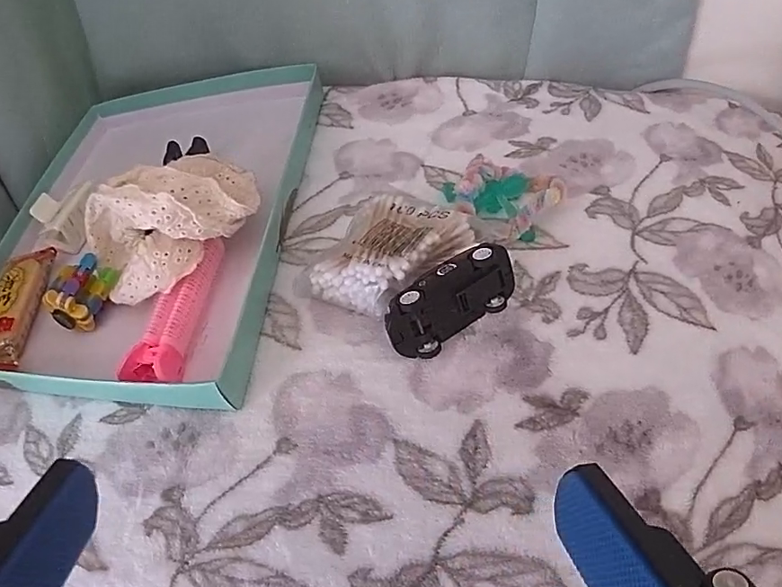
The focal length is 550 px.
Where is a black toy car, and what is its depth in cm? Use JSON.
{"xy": [451, 312], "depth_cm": 27.1}
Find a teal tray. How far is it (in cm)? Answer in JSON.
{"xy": [96, 385], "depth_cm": 27.7}
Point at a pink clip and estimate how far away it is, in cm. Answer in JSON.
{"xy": [173, 325], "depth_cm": 29.3}
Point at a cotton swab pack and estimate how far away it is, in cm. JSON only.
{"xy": [384, 253], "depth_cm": 28.0}
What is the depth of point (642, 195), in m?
0.30
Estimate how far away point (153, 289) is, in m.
0.30
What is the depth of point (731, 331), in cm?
23.4
